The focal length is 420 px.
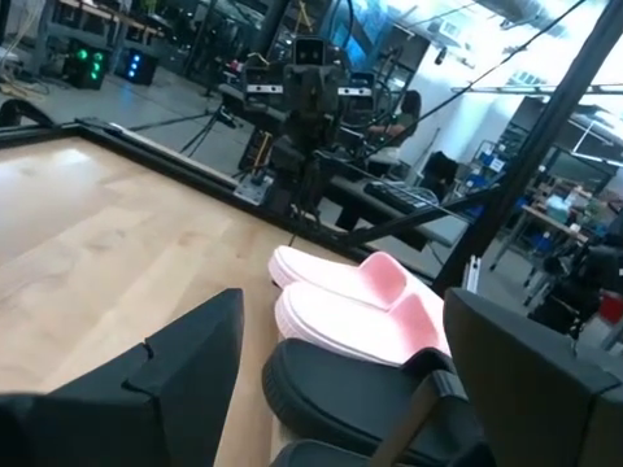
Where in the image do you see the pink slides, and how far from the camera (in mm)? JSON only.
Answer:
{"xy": [360, 305], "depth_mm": 424}

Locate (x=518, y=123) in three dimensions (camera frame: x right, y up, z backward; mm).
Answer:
(2126, 1126, -4304)

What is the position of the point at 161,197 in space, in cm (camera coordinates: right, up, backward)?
(-23.1, 5.5, -64.6)

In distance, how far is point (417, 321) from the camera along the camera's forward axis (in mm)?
404

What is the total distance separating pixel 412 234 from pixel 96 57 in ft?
14.916

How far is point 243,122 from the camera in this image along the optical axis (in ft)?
4.144

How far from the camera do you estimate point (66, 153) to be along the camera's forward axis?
632mm

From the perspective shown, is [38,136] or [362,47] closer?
[38,136]

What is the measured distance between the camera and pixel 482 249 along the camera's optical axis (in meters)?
0.799

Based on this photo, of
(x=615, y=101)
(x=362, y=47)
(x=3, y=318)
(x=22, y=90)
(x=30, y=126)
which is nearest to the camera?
(x=3, y=318)

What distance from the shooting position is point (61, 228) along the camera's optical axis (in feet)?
1.463

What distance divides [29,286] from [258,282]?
10.19 inches

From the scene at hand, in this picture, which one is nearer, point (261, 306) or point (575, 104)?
point (261, 306)

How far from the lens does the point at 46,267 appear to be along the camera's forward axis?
14.84 inches

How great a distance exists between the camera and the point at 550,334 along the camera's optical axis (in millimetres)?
78

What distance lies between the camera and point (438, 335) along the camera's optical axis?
14.65 inches

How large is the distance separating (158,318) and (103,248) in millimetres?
122

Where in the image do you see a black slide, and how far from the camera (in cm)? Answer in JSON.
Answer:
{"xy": [340, 391], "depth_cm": 28.0}

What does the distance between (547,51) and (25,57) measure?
4.970 m
